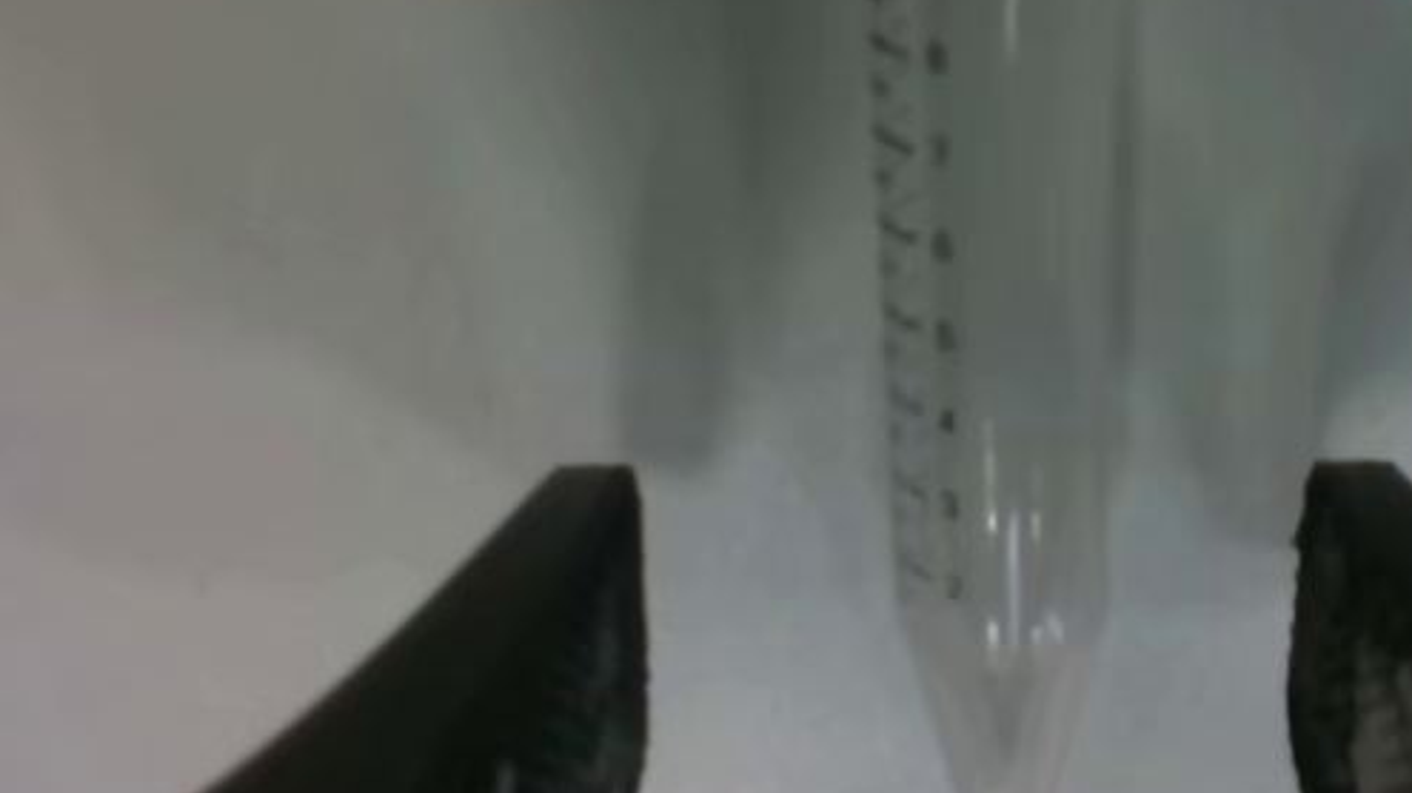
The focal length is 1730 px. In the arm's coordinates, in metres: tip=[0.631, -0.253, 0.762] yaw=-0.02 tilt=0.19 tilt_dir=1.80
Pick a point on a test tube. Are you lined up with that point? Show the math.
Test tube: at (979, 29)
Spot straight below the gripper: (947, 471)
Error right in the image ≈ 0.002 m
Error up in the image ≈ 0.036 m
Image right, in the arm's axes = (cos(yaw), sin(yaw)) = (cos(-0.02), sin(-0.02)) = (1.000, -0.020)
Image up, in the arm's axes = (-sin(yaw), cos(yaw)) = (0.020, 1.000)
Move = error right × image right + error up × image up = 0.002 × (1.000, -0.020) + 0.036 × (0.020, 1.000) = (0.003, 0.036) m
Target = tip + move = (0.631, -0.253) + (0.003, 0.036) = (0.634, -0.217) m
Distance to move = √(0.003² + 0.036²) = 0.036 m
Lined up (within 0.02 m)? 0.036 ≥ 0.02, so no
